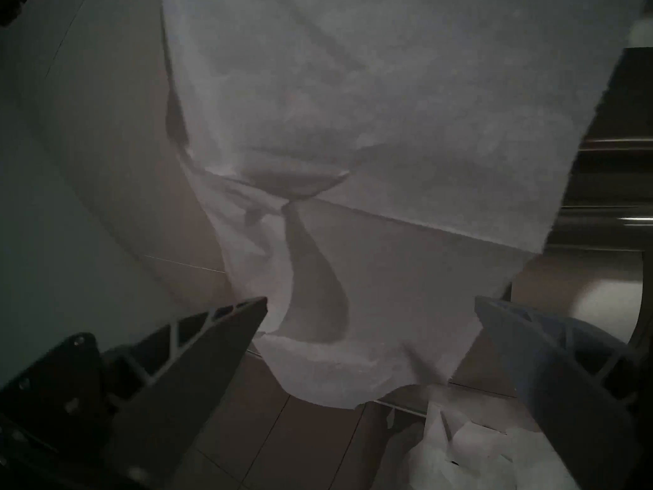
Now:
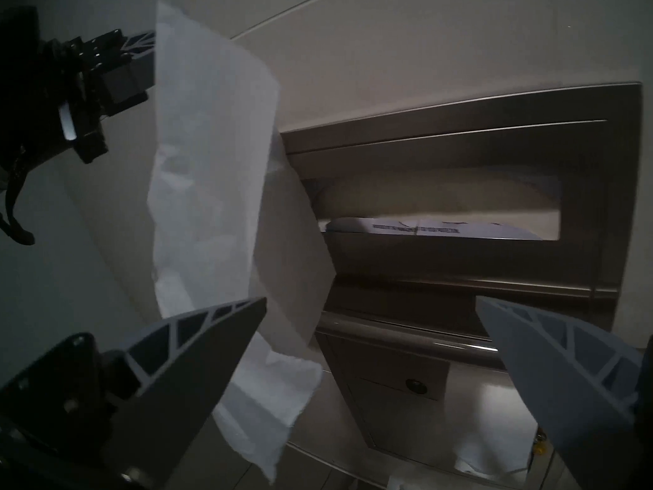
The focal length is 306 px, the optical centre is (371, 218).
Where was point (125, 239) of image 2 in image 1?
[112, 187]
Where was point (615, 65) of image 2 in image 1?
out of view
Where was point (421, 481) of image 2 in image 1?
[464, 406]
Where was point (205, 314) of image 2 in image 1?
on the gripper
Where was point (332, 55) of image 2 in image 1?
out of view
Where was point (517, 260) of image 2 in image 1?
[620, 99]
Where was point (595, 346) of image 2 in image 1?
on the gripper
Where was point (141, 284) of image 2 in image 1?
[140, 236]
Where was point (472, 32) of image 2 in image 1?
out of view
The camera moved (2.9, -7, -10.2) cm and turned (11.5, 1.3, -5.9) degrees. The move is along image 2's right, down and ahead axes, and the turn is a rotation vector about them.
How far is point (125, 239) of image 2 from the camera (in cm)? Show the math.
Match in image 1: (112, 187)
Lens distortion: too large to triangulate
Depth by eye ≈ 81.7 cm
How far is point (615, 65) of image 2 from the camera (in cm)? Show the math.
Match in image 1: out of view, so can't triangulate
Depth by eye ≈ 19.5 cm
